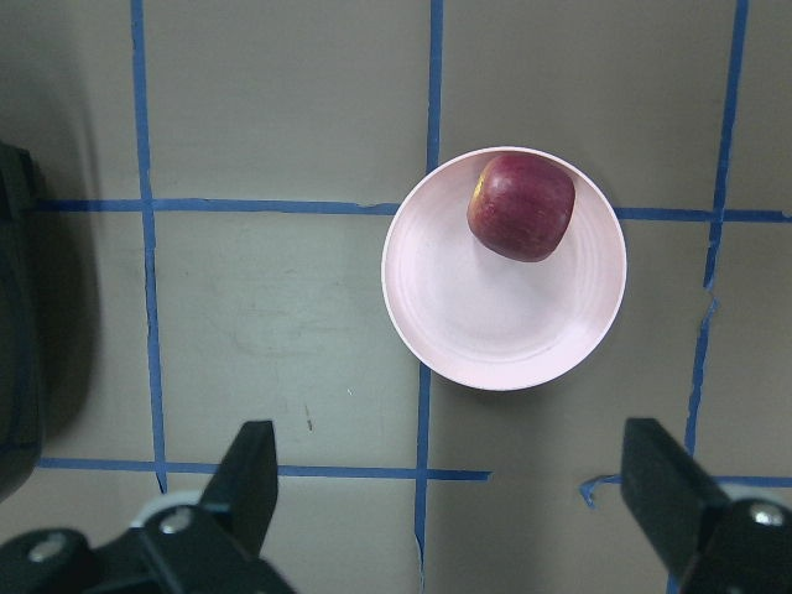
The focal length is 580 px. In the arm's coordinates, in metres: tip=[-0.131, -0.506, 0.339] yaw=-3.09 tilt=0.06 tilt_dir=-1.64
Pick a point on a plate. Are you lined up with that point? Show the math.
Plate: pixel (496, 322)
Spot straight below the gripper: (426, 282)
Offset right in the picture ≈ 0.059 m
Offset up in the picture ≈ -0.035 m
Picture right, in the arm's axes = (cos(yaw), sin(yaw)) = (cos(-3.09), sin(-3.09)) = (-0.999, -0.052)
Picture up, in the arm's axes = (-sin(yaw), cos(yaw)) = (0.052, -0.999)
Move = offset right × picture right + offset up × picture up = 0.059 × (-0.999, -0.052) + (-0.035) × (0.052, -0.999) = (-0.061, 0.032) m
New position = tip + move = (-0.131, -0.506) + (-0.061, 0.032) = (-0.192, -0.474) m
Length of the move = √((-0.061)² + 0.032²) = 0.069 m
Lined up (within 0.02 m)? 0.069 ≥ 0.02, so no
